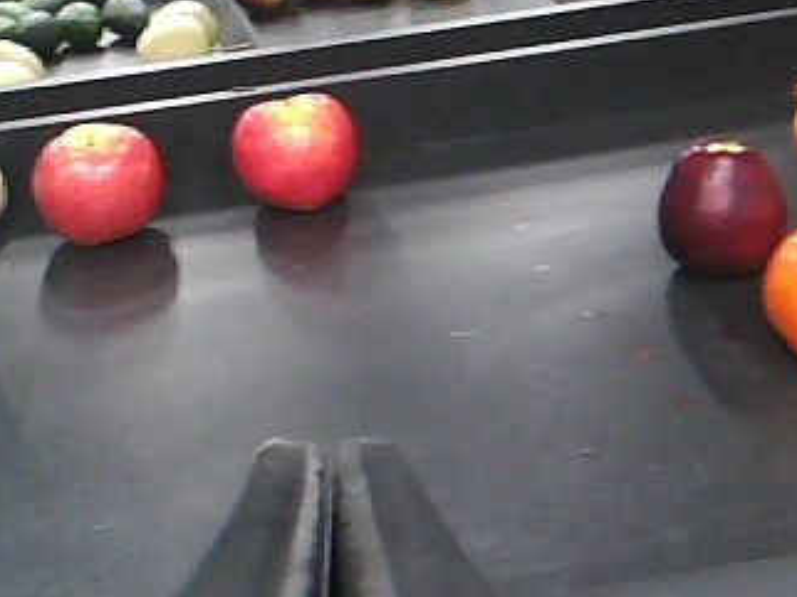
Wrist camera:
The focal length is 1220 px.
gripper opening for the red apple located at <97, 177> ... 9.9 cm
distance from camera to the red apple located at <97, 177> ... 91.8 cm
